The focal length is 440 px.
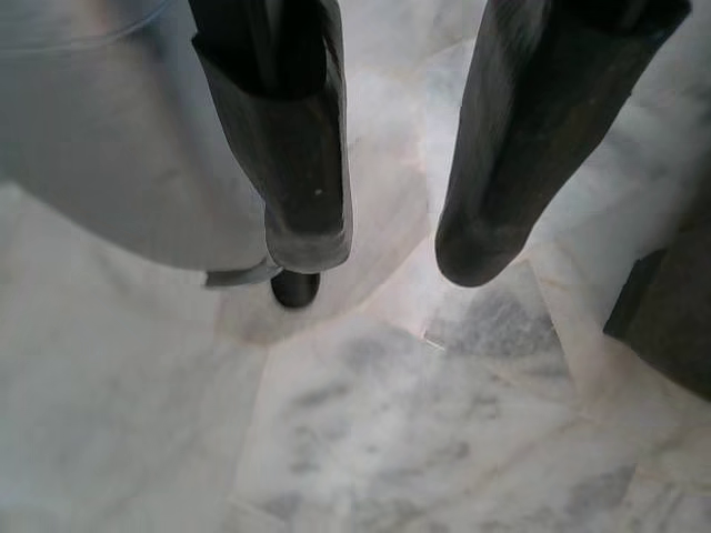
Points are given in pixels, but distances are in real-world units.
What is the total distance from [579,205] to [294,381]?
1.570ft

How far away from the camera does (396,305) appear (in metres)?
0.612

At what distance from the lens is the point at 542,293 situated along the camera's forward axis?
0.621 m

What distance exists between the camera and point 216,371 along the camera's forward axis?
600mm

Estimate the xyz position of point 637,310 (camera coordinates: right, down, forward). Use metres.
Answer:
(0.356, 0.051, 0.554)

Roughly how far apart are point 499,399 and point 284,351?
0.306 meters

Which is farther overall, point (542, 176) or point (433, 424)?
point (433, 424)

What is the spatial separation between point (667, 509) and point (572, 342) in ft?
0.882

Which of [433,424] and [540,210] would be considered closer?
[540,210]

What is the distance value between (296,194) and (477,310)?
581 mm

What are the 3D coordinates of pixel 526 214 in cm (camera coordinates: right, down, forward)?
(2.7, -0.9, 7.0)

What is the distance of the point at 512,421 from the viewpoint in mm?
609

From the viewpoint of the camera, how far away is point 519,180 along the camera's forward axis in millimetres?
63

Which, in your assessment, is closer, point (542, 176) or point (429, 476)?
point (542, 176)

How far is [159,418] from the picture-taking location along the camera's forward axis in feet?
1.955

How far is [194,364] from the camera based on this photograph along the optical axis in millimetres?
600

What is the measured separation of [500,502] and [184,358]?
1.577 feet

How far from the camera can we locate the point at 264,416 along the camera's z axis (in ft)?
1.966

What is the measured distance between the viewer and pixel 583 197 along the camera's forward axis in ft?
2.076

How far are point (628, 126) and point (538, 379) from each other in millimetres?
402

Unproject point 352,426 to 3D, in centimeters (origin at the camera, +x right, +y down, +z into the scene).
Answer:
(-0.8, 21.6, 60.2)
